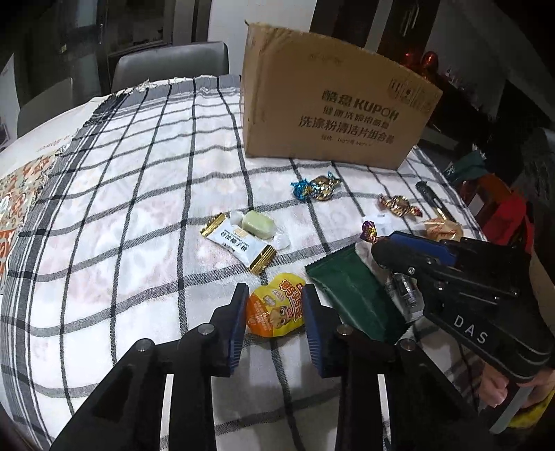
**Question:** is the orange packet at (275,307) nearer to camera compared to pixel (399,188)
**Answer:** Yep.

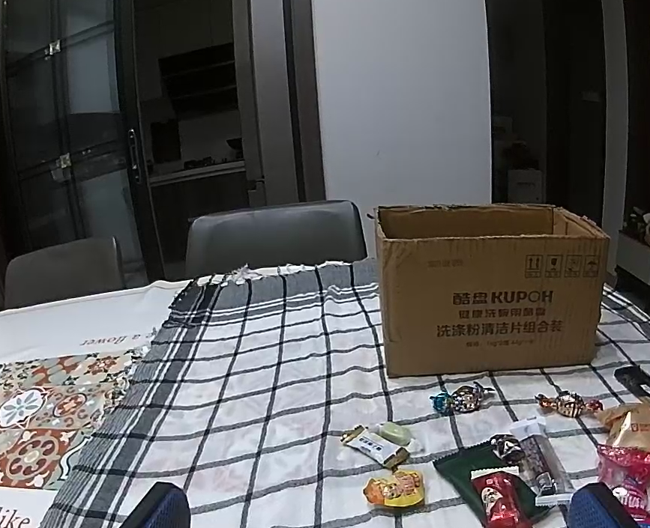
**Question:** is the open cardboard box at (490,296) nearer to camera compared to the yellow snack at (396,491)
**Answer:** Nope.

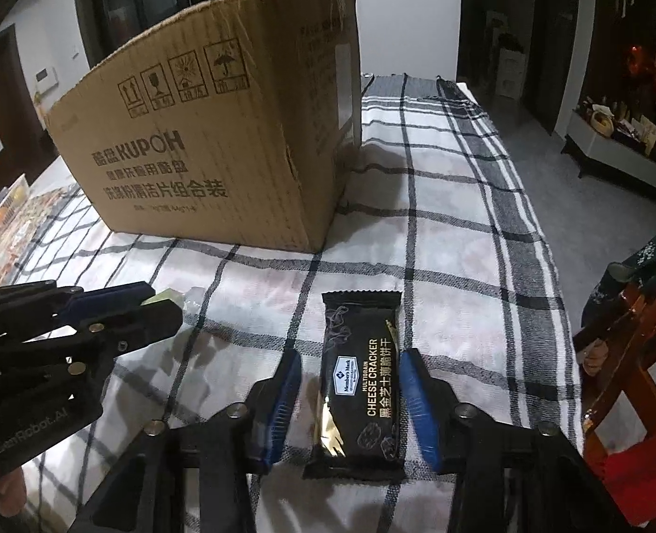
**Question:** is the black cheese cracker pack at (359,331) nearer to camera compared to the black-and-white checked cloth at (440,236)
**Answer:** Yep.

